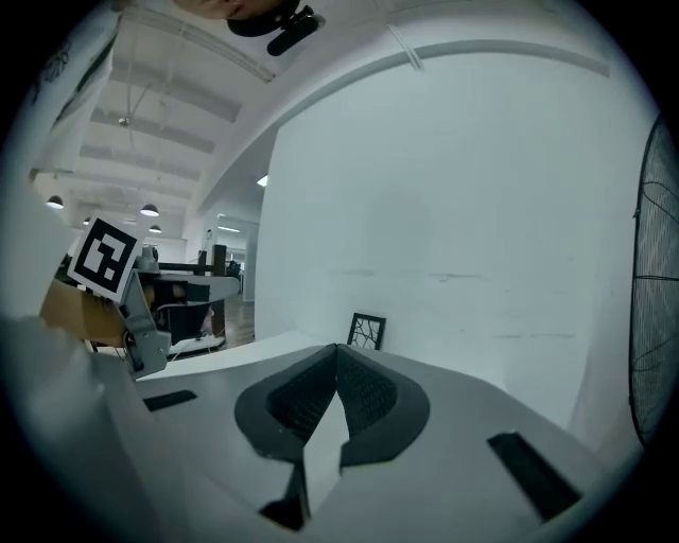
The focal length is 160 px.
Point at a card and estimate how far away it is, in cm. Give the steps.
Location: (366, 332)
Opposite edges: (350, 328), (383, 334)
Size in pixels = sqrt((383 - 350)**2 + (334 - 328)**2) = 34 px
Actual size ~ 10.8 cm
Distance = focal length * actual size / size in pixels = 160 * 10.8 / 34 = 50.8 cm
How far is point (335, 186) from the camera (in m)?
0.62
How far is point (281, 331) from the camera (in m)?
0.76
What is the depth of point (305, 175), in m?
0.74
